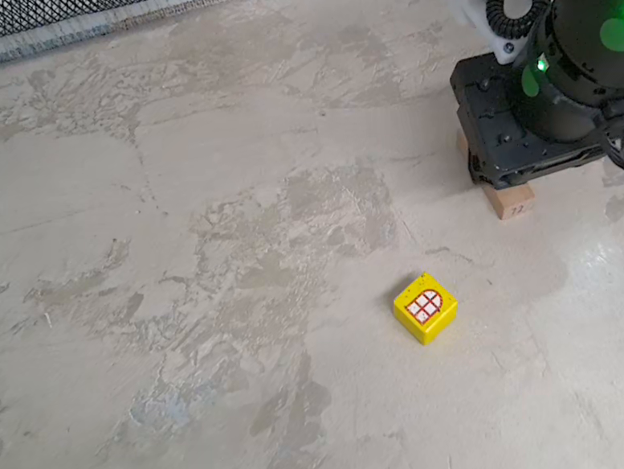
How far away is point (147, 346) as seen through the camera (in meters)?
0.362

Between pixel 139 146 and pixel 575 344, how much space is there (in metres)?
0.354

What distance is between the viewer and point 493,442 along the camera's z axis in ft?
0.956

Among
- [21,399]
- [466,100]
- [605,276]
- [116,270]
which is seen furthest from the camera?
[116,270]

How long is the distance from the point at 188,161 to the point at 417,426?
0.844 feet

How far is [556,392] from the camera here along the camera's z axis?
0.299 meters

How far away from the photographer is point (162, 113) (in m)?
0.474

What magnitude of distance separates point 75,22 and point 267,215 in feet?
0.958

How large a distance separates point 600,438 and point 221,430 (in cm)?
21.7

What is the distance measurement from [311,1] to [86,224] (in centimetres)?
27.8

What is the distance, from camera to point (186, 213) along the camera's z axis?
1.354 ft

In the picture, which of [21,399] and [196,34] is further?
[196,34]

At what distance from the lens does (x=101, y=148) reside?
1.518 ft

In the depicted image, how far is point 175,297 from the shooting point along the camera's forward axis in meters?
0.377

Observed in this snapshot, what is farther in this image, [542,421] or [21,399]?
[21,399]

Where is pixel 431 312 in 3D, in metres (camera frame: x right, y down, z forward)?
(0.073, 0.044, 0.317)

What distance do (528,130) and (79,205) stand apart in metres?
0.327

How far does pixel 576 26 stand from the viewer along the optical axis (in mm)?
217

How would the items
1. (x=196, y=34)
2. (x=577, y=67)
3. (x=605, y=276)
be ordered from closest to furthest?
1. (x=577, y=67)
2. (x=605, y=276)
3. (x=196, y=34)

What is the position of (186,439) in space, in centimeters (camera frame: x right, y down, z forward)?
(-7.0, 11.1, 32.6)

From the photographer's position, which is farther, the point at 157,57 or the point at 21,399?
the point at 157,57

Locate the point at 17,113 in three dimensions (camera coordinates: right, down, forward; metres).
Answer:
(-0.243, -0.095, 0.500)

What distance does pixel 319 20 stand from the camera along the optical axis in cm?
50.9
